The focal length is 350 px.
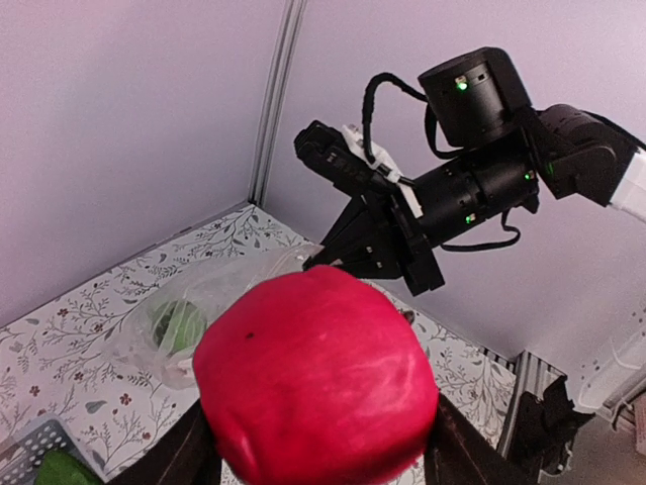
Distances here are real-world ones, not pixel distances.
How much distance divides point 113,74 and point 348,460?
20.78 inches

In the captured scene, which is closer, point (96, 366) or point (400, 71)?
point (96, 366)

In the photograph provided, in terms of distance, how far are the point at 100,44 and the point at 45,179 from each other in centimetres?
20.3

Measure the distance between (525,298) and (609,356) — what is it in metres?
0.281

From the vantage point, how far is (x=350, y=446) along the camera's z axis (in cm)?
6.7

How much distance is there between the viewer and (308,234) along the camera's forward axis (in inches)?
32.53

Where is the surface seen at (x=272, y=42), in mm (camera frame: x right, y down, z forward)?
(-103, -408, 620)

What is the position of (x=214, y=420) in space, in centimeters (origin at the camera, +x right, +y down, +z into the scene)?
(-2.6, 4.4, 7.4)

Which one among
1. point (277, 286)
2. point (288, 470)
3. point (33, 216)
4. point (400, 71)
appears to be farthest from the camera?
point (400, 71)

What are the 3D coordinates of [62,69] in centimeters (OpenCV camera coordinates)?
(-33.7, -22.3, 31.8)

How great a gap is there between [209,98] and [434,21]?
0.426m

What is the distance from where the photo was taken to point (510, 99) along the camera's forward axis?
204 mm

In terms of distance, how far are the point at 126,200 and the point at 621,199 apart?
663mm

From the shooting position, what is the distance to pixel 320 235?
813mm

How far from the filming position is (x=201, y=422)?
7.7cm

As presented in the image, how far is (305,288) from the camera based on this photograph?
91mm

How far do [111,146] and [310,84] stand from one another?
0.412m

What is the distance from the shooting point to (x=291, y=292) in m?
0.090

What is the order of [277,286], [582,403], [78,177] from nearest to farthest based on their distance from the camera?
[277,286] → [582,403] → [78,177]

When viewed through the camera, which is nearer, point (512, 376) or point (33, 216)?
point (33, 216)

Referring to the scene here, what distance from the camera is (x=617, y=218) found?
17.65 inches

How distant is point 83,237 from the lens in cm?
48.2
